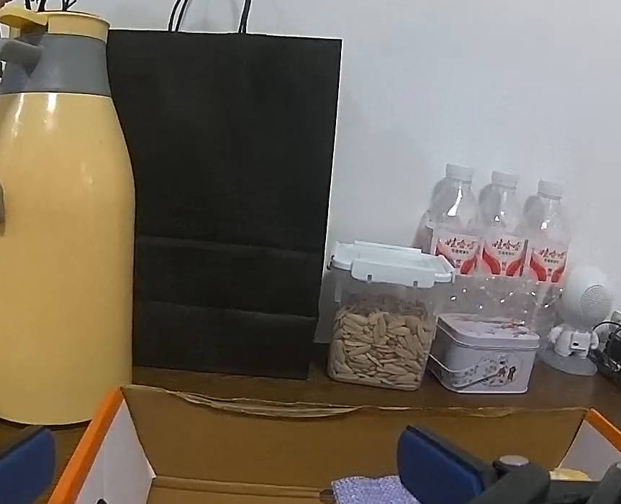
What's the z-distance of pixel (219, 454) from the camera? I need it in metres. 0.314 metres
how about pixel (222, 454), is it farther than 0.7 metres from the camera No
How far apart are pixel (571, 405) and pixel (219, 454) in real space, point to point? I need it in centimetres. 41.1 centimetres
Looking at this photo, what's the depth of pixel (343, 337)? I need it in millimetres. 513 millimetres
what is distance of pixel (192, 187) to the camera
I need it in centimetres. 48.9 centimetres
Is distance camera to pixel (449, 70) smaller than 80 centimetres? Yes
